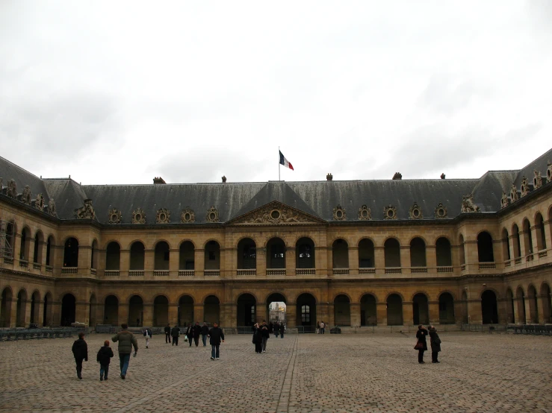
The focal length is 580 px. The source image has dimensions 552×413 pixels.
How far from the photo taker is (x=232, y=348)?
3120 cm

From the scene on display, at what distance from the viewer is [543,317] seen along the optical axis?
135 feet

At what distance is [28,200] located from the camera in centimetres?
4644

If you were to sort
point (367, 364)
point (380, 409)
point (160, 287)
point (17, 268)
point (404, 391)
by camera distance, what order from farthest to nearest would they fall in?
point (160, 287) > point (17, 268) > point (367, 364) > point (404, 391) > point (380, 409)

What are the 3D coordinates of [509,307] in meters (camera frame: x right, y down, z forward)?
(19.66, 8.51, 48.91)

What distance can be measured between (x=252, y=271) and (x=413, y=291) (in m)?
14.7

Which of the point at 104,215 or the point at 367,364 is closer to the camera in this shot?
the point at 367,364

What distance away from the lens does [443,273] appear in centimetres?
5262

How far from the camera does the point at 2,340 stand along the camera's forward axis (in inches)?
1361

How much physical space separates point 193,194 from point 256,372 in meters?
40.1

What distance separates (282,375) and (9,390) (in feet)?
25.3

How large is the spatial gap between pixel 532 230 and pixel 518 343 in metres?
14.6

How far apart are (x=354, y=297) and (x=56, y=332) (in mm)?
25418

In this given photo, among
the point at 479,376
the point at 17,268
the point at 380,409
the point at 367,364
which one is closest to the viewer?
the point at 380,409

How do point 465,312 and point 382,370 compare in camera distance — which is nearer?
point 382,370

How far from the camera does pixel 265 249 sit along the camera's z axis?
53.2 meters

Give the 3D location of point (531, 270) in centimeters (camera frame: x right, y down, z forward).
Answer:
(1906, 477, 4341)

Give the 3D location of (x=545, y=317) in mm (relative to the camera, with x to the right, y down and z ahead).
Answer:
(19166, 7884, 41344)

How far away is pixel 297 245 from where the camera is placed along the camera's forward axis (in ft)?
182

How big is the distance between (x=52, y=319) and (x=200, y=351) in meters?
26.6

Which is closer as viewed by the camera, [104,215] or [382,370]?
[382,370]

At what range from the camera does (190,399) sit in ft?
44.2

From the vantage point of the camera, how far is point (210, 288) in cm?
5362
